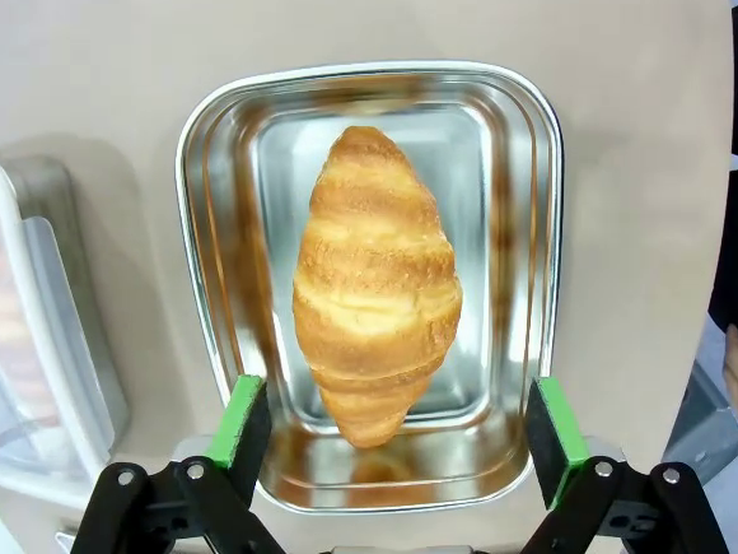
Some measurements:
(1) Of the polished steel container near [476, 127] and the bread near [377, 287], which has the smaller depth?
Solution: bread
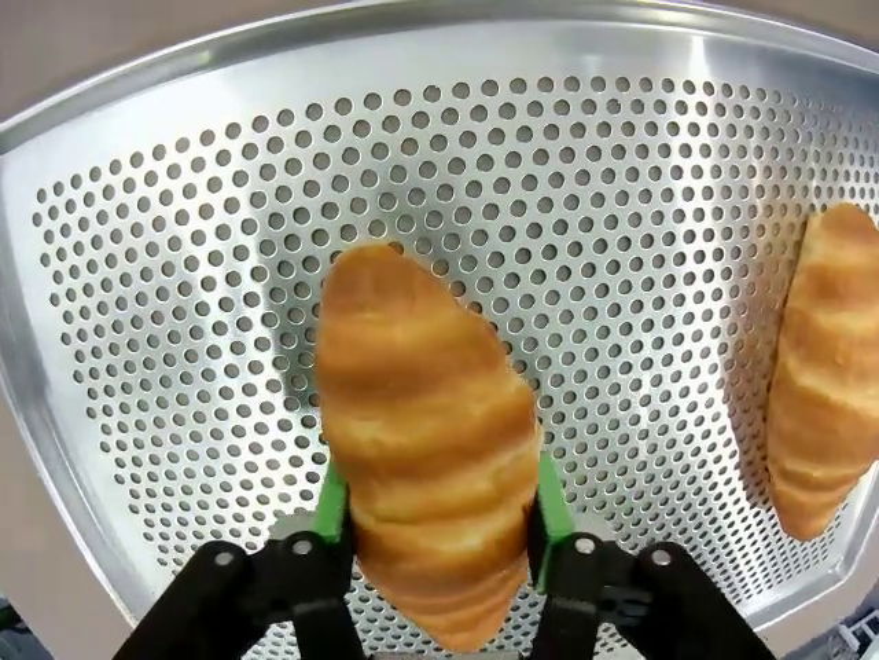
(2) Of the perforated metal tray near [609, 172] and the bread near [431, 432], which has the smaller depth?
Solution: bread
